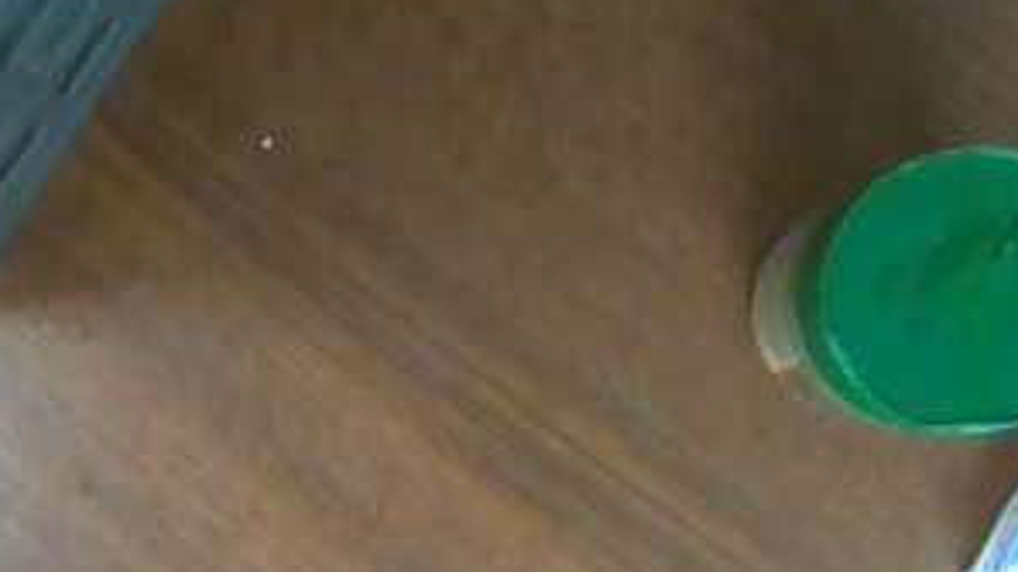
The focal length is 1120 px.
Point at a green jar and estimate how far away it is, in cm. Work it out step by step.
Pixel: (937, 306)
Endpoints: (940, 152), (940, 433)
Span in the image = 433 − 152 = 281 px
Actual span ≈ 6.4 cm
Depth = focal length × actual span / span in the image = 1120 × 6.4 / 281 = 25.5 cm
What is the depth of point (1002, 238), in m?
0.249
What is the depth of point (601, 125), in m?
0.345
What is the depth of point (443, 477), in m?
0.356
